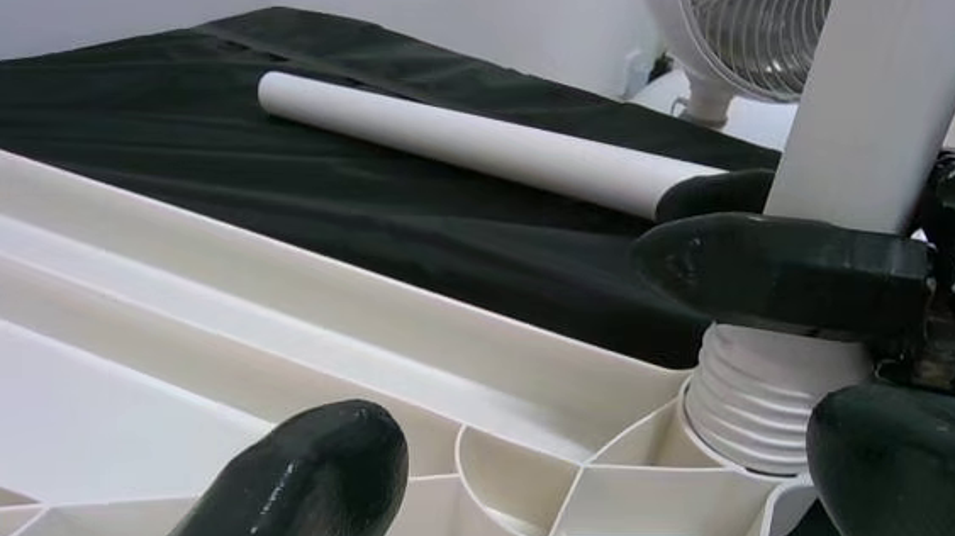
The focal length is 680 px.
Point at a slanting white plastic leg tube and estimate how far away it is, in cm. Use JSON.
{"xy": [619, 178], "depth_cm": 37.0}
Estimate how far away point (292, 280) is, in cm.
26.2
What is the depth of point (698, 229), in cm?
16.4
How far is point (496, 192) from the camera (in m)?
0.383
